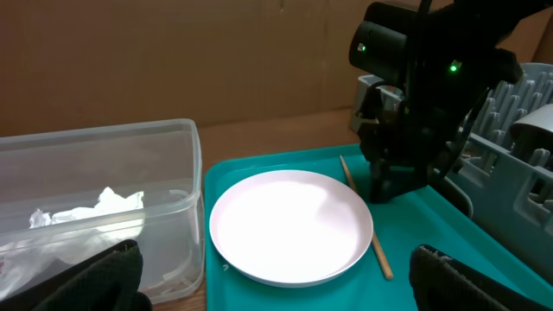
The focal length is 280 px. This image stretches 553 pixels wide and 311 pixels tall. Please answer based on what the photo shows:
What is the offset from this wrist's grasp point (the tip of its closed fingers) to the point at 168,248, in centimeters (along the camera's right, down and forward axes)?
(-9.4, 4.6, 14.8)

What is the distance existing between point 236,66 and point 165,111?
17.1 centimetres

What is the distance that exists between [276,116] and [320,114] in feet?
0.34

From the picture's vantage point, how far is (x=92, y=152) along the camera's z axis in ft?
1.14

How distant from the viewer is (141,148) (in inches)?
14.22

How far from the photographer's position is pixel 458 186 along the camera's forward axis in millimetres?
352

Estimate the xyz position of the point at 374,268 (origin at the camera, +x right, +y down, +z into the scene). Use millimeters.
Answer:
(100, 114, 286)

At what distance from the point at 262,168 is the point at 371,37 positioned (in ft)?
0.82

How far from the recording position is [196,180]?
0.805 feet

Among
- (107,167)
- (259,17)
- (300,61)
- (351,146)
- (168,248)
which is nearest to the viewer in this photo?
(168,248)

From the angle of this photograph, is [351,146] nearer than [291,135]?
Yes

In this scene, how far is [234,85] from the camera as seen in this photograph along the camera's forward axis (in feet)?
1.91

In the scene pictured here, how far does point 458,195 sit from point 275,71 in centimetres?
40.6

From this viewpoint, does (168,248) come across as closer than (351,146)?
Yes

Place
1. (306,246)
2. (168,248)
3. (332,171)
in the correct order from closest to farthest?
(168,248), (306,246), (332,171)

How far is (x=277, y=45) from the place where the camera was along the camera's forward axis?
1.862 feet

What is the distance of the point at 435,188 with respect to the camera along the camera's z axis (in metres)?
0.39

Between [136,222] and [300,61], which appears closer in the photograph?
[136,222]

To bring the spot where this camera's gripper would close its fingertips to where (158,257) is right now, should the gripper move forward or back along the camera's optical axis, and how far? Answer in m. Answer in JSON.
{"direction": "forward", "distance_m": 0.151}

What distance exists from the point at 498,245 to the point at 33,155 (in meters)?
0.54

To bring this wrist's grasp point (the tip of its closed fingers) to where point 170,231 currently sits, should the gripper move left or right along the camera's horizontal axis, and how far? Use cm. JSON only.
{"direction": "left", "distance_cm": 8.6}

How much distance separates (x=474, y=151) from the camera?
0.34 meters

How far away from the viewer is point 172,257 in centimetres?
25.2

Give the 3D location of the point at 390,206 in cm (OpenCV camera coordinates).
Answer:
(15.0, 6.5, 37.0)

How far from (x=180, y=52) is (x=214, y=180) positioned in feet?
0.88

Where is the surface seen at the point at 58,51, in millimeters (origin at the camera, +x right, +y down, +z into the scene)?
(-371, -178, 470)

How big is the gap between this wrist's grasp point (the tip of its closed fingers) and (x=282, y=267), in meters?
0.20
